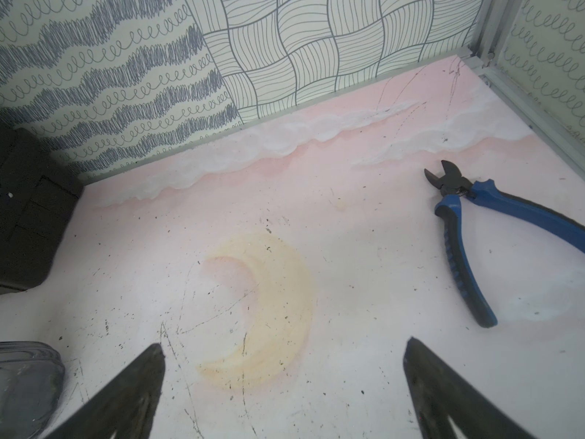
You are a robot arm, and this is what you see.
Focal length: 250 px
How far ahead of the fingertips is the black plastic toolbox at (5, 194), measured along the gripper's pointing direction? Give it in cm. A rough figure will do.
To be level with the black plastic toolbox, the gripper must still advance 23 centimetres.
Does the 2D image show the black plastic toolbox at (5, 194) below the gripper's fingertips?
No.
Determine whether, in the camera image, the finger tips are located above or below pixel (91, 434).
In the camera image, the finger tips are above pixel (91, 434).
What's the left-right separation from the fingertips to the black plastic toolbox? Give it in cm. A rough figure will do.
The left-right offset of the black plastic toolbox with respect to the end effector is 37 centimetres left.
